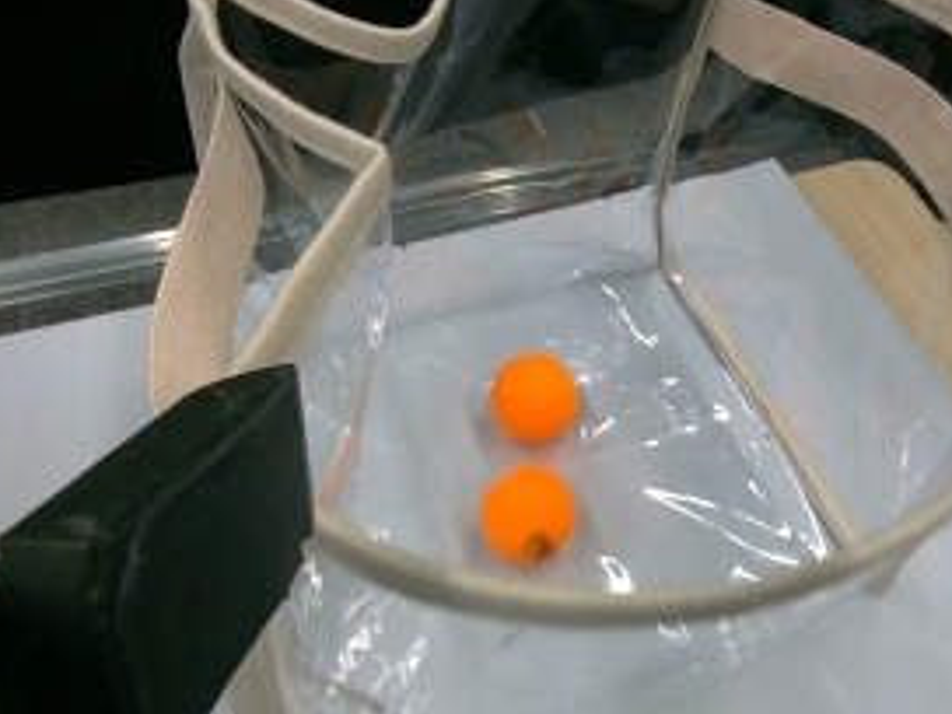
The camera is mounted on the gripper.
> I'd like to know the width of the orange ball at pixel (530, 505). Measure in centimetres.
3.9
